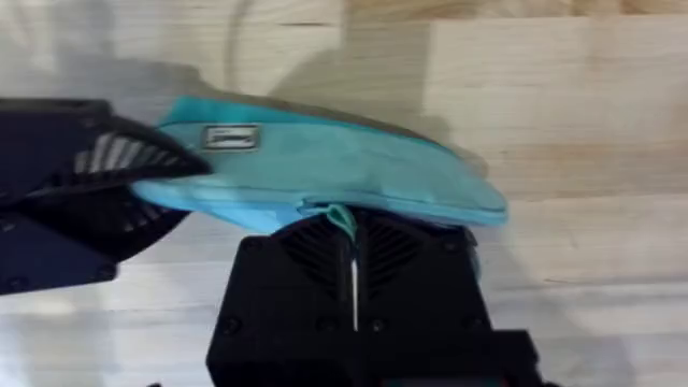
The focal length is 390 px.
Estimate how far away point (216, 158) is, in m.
0.228
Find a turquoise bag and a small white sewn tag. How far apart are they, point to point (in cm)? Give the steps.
Turquoise bag: at (297, 162), depth ≈ 22.4 cm
Small white sewn tag: at (226, 135), depth ≈ 24.6 cm
Gap across the image ≈ 5.1 cm
Depth gap = 24.6 − 22.4 = 2.2 cm
Distance = √(gap across the image² + depth gap²) = √(5.1² + 2.2²) = 5.6 cm
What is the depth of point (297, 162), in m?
0.224
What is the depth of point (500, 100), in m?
0.290
